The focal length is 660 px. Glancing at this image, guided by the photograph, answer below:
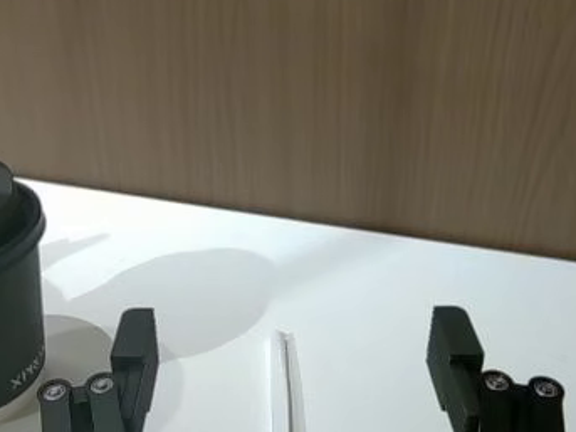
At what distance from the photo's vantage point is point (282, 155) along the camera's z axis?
45.2 cm

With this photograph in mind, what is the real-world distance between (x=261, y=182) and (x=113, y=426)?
0.333 m

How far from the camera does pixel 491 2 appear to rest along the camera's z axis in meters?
0.364

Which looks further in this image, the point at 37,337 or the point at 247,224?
the point at 247,224

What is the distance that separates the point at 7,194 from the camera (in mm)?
275

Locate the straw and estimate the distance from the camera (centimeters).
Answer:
[286, 399], 32.9 centimeters

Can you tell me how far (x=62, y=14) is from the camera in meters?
0.440

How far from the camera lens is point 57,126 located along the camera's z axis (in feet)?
1.612

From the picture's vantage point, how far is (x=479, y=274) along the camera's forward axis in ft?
1.387

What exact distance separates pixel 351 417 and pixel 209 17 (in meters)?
0.254

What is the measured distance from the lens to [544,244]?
0.434 m

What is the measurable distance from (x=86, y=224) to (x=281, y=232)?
0.138 m

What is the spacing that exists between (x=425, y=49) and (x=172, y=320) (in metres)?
0.215

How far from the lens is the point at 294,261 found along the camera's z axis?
16.88 inches

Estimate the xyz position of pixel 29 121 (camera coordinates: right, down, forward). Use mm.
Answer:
(-200, -73, 496)

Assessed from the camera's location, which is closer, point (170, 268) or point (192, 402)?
point (192, 402)

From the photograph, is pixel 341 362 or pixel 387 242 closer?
pixel 341 362

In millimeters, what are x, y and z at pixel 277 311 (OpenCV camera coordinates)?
(-6, 55, 384)
